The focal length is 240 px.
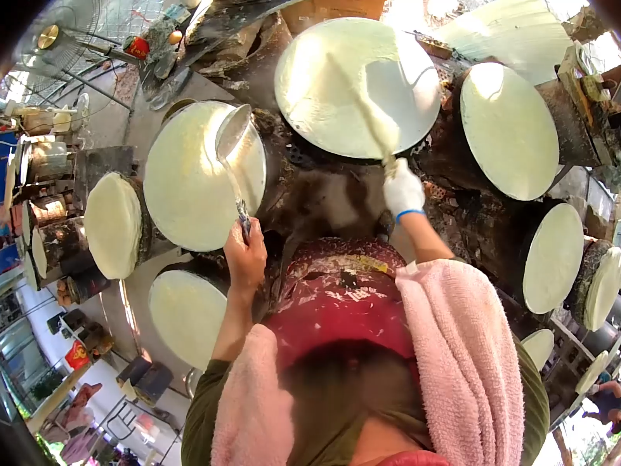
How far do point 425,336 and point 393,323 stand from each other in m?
0.056

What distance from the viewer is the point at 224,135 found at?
35.1 cm

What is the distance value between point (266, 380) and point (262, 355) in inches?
1.09

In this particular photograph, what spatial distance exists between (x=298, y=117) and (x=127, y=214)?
587 millimetres

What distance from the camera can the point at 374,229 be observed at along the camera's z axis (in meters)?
1.331

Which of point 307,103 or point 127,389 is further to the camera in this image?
point 127,389

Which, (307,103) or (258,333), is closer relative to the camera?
(258,333)

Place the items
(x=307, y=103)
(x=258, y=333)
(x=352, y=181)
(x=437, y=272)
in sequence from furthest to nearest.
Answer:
(x=352, y=181) > (x=307, y=103) > (x=437, y=272) > (x=258, y=333)

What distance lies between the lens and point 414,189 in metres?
0.438

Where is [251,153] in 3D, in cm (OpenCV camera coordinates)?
(-13.6, -18.3, 51.6)

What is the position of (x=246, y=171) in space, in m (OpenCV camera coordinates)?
(-0.147, -0.142, 0.523)

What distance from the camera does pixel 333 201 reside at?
131.1 cm

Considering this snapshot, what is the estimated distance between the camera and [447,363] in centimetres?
15.9

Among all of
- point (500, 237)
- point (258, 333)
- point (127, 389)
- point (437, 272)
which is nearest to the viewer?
point (258, 333)

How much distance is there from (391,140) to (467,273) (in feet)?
1.066

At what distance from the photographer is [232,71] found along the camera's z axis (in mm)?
601

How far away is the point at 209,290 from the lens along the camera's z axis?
604 millimetres

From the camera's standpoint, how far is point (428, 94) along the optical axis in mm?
443

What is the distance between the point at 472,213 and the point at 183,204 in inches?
42.74

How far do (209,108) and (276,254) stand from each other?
70.9 centimetres

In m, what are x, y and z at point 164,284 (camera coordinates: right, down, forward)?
(-0.464, 0.156, 0.639)

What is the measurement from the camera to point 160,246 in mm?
813

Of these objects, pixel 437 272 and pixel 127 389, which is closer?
pixel 437 272
